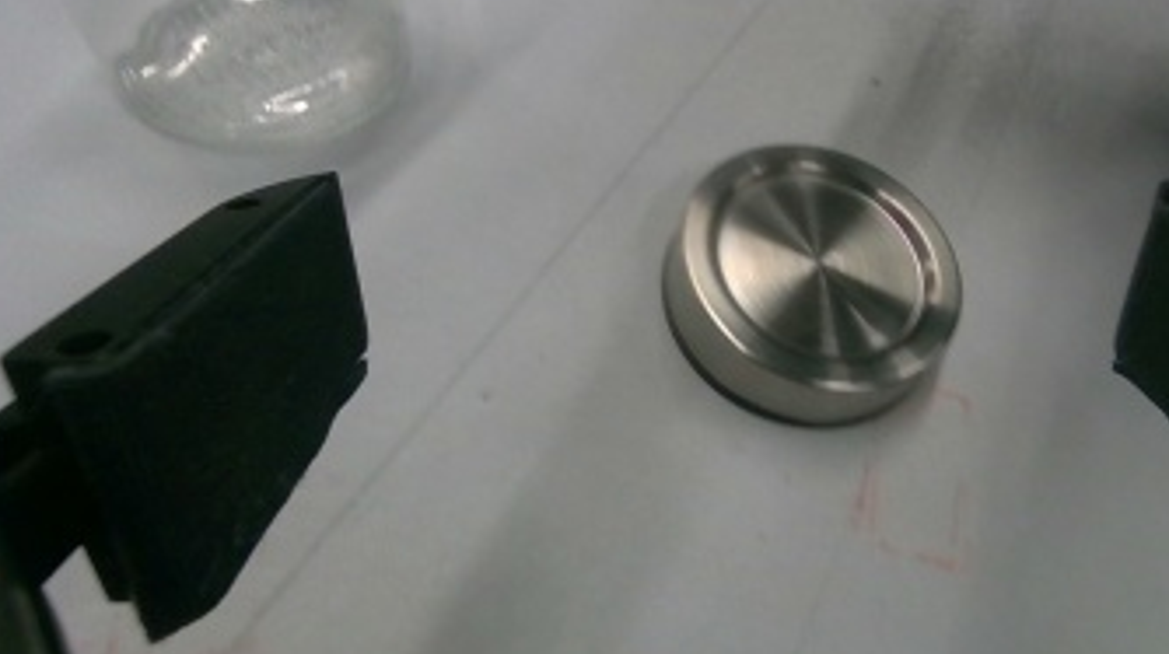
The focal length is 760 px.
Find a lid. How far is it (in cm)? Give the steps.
Pixel: (817, 281)
Edges: (681, 222), (940, 352)
Apparent span = √((940 - 681)² + (352 - 222)²) = 290 px
Real span ≈ 6.8 cm
Depth = focal length · real span / apparent span = 760 · 6.8 / 290 = 17.8 cm
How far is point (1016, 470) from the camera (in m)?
0.184
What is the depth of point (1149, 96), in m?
0.284
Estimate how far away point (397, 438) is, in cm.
16.0
